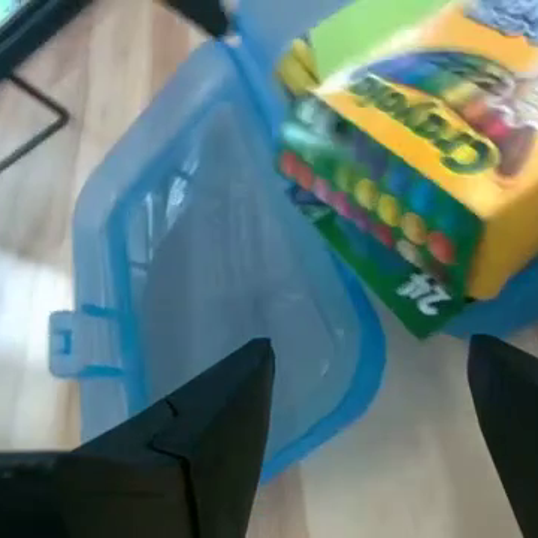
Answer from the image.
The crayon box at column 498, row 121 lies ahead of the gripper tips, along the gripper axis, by 9 millimeters.
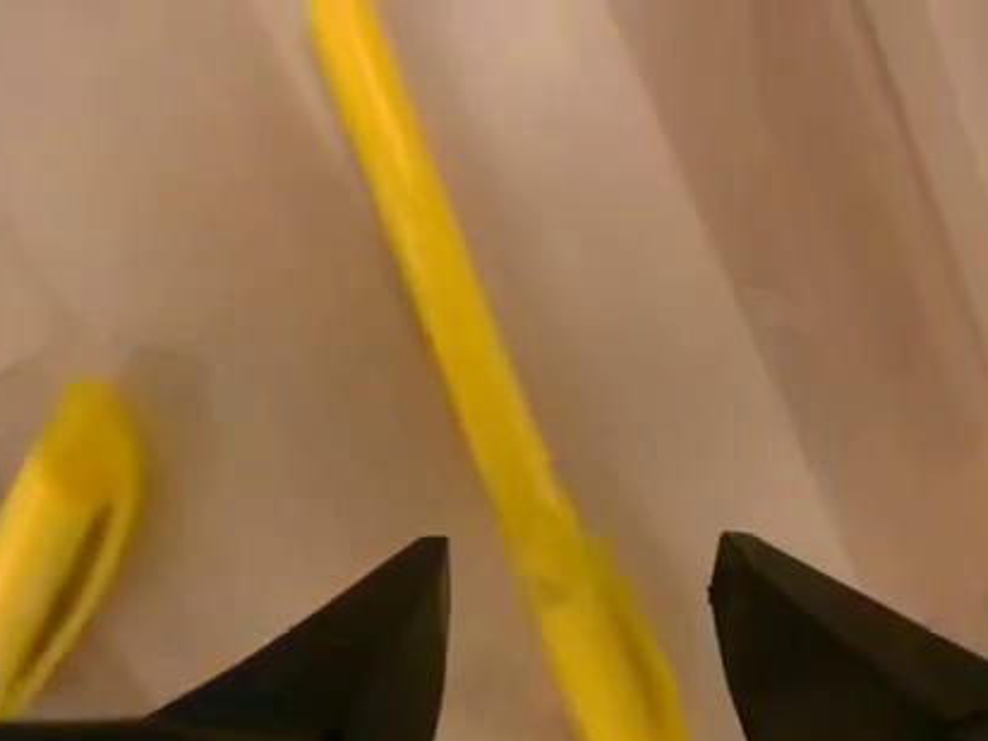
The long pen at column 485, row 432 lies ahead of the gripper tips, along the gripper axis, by 11 millimeters.
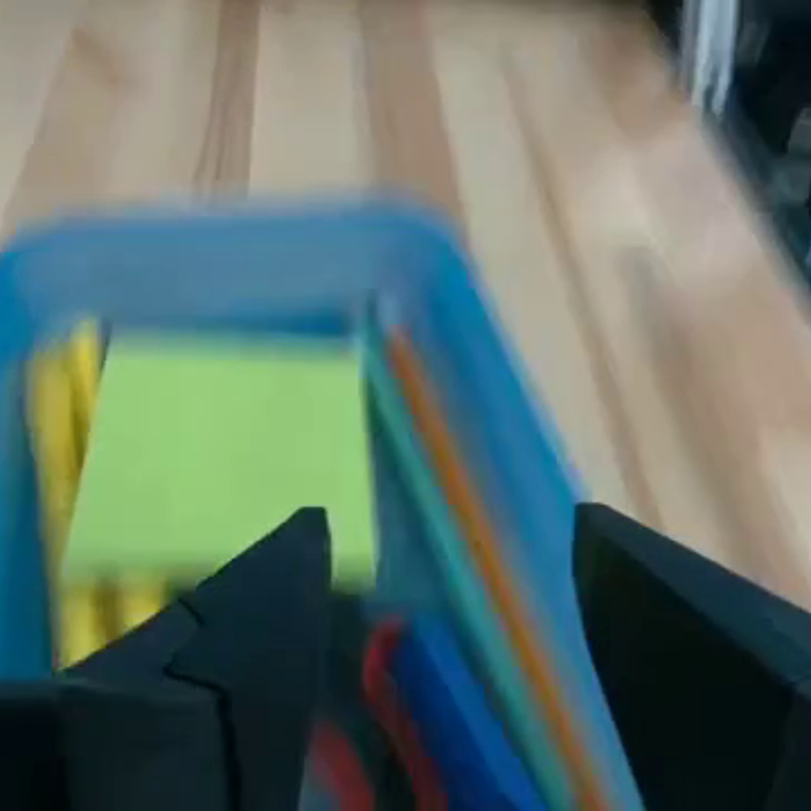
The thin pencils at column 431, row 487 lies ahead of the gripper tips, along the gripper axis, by 97 millimeters.
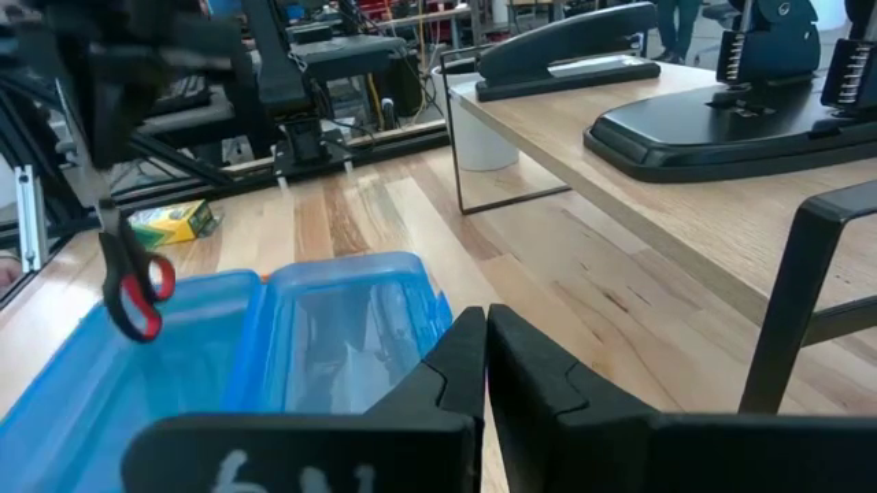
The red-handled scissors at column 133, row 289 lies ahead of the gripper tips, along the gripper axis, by 207 millimeters.
